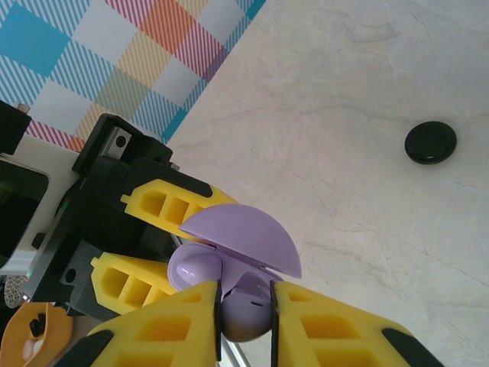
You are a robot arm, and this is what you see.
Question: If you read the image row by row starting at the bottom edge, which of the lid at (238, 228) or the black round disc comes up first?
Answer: the lid

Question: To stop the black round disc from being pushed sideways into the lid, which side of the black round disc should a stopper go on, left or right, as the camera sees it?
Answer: left

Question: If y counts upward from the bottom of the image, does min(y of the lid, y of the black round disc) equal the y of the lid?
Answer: yes

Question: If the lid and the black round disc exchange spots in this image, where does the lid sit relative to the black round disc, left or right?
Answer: right

